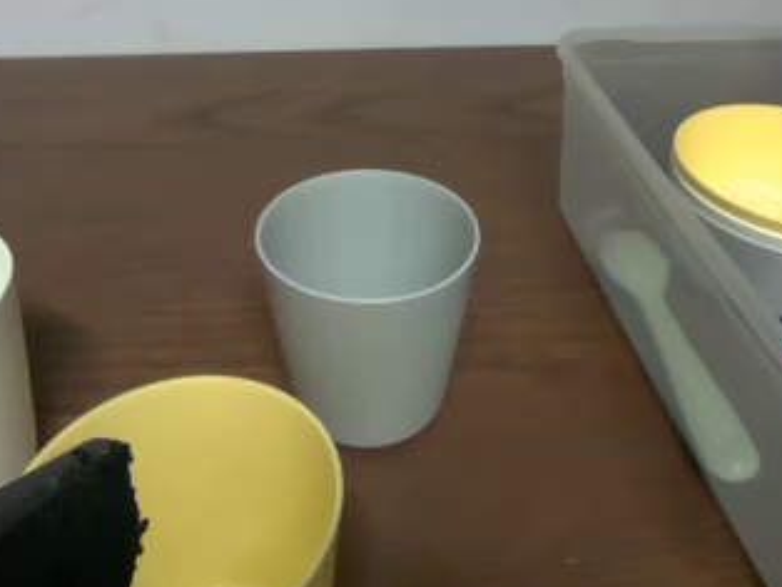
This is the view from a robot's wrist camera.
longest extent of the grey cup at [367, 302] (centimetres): 10.4
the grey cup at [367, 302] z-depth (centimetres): 25.2
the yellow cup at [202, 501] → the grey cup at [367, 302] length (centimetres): 7.4
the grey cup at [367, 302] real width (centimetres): 6.7
